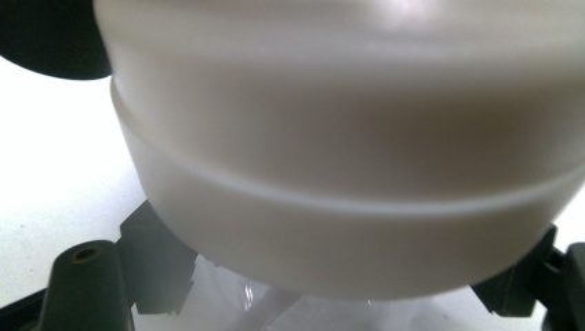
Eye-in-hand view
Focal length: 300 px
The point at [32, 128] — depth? roughly 8.3 in
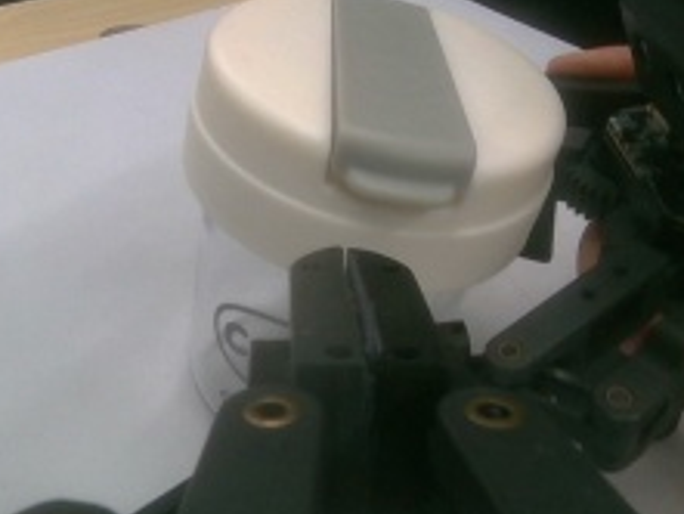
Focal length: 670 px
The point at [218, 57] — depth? roughly 5.3 in
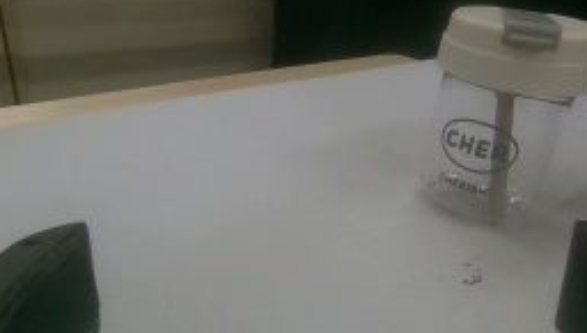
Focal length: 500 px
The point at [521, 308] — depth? roughly 9.4 in
